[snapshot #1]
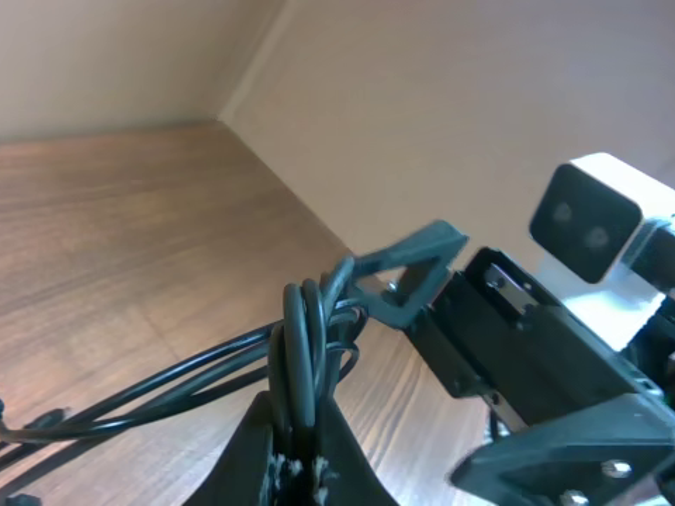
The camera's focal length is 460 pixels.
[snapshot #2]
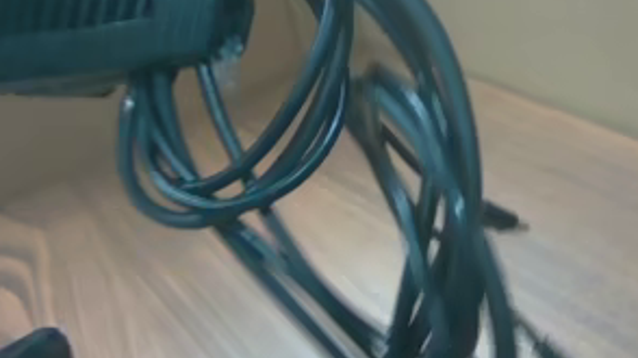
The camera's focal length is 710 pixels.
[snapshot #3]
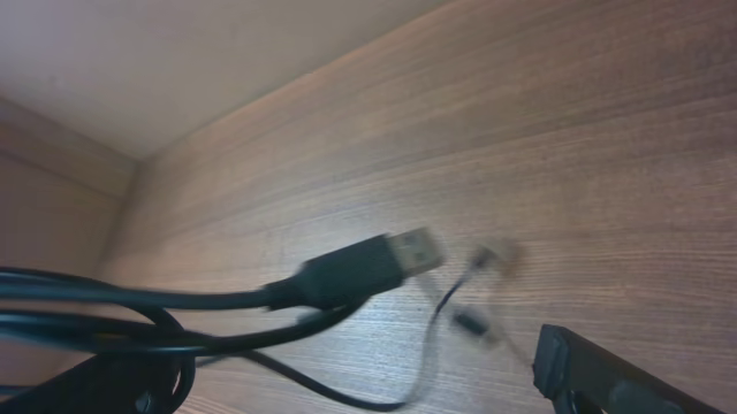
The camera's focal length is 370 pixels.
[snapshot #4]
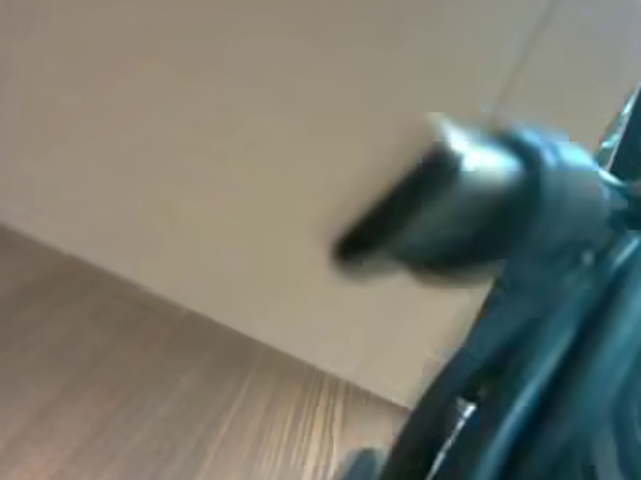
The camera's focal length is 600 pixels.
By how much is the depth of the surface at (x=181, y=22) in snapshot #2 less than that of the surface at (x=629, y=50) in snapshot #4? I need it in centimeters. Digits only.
53.5

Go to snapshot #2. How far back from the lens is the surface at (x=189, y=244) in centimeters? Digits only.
78.6

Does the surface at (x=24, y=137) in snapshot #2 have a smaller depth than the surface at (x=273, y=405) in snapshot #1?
No

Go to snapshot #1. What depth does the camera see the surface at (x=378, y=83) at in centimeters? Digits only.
82.7

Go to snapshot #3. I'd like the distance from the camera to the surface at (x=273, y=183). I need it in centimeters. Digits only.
56.5

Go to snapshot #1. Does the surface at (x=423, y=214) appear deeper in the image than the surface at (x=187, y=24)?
Yes

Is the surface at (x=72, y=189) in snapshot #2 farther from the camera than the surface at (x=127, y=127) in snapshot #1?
Yes

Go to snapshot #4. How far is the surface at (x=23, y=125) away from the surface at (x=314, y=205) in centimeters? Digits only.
40.1

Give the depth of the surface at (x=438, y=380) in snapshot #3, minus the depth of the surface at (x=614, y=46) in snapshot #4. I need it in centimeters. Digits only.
-38.4

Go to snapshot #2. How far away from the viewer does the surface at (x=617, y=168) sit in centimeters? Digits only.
68.5

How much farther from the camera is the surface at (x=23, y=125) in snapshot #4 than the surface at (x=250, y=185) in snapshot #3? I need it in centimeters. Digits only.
27.7

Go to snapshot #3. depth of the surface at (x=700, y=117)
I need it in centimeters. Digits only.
26.6

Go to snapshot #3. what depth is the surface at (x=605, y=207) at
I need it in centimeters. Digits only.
28.1

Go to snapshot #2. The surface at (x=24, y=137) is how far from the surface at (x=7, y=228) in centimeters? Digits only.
12.2

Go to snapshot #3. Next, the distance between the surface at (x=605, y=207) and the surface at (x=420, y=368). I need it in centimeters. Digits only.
19.6

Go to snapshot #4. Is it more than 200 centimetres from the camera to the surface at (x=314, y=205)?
No

